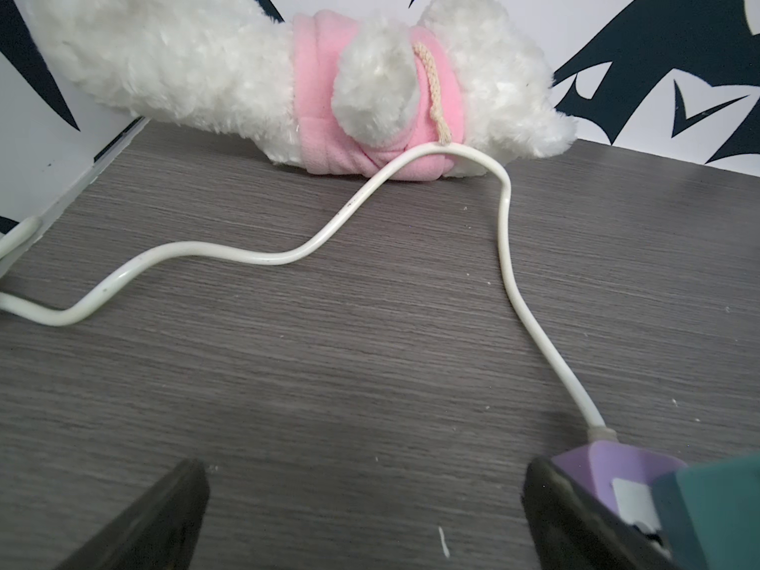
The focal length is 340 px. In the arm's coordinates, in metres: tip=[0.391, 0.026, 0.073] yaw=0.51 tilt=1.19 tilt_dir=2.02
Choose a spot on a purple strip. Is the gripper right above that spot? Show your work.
Purple strip: at (607, 467)
Spot straight below the gripper: (339, 515)
Offset right in the picture ≈ 0.106 m
Offset up in the picture ≈ 0.014 m
Picture right, in the arm's axes = (cos(yaw), sin(yaw)) = (cos(0.51), sin(0.51)) = (0.873, 0.488)
Picture up, in the arm's axes = (-sin(yaw), cos(yaw)) = (-0.488, 0.873)
Move = offset right × picture right + offset up × picture up = 0.106 × (0.873, 0.488) + 0.014 × (-0.488, 0.873) = (0.086, 0.064) m
New position = tip + move = (0.391, 0.026) + (0.086, 0.064) = (0.477, 0.090) m
Length of the move = √(0.086² + 0.064²) = 0.107 m
Lined up (within 0.02 m)? 0.107 ≥ 0.02, so no
